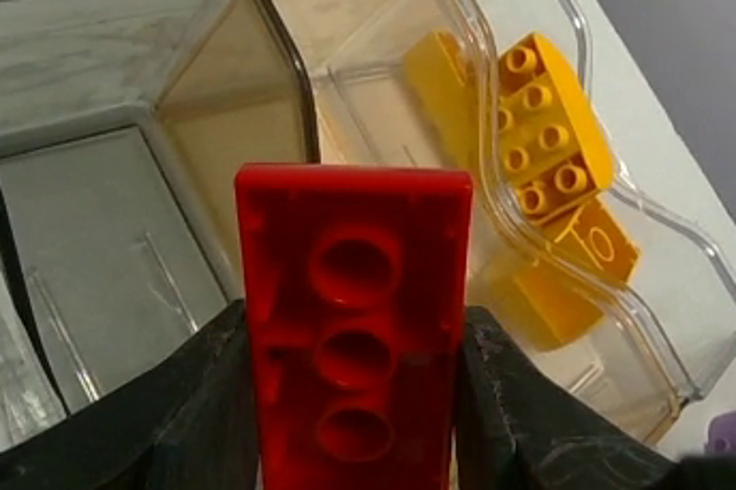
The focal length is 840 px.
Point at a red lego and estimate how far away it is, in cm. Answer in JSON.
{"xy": [356, 253], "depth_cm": 11.8}
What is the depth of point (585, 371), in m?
0.291
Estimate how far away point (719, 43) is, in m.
0.510
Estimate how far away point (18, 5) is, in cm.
16.6
